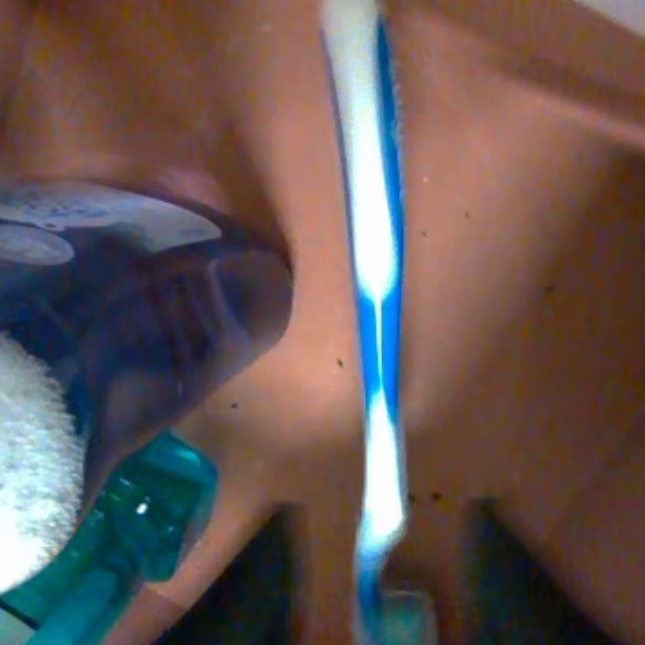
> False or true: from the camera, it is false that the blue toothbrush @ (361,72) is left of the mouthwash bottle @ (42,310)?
True
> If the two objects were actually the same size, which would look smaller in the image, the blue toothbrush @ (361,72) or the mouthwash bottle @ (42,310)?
The blue toothbrush
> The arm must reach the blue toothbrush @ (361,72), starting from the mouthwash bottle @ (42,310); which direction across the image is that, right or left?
Right
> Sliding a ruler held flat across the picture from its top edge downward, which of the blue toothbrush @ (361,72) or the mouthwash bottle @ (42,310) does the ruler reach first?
The blue toothbrush
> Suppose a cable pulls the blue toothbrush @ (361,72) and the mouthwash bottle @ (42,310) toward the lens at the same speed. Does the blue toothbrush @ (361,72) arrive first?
No
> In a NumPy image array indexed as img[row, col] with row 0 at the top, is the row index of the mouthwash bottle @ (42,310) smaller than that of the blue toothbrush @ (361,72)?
No
